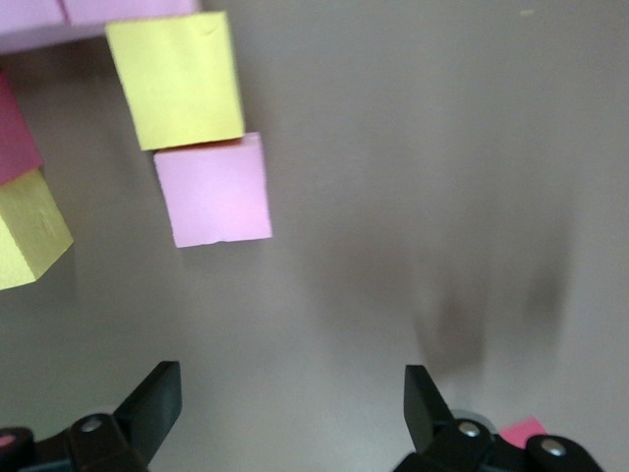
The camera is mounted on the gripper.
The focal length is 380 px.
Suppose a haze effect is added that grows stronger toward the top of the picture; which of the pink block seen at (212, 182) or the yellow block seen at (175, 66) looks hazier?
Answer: the yellow block
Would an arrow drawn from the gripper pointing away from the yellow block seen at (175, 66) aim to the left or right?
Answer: right
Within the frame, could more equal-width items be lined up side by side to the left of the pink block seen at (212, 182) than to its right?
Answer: no
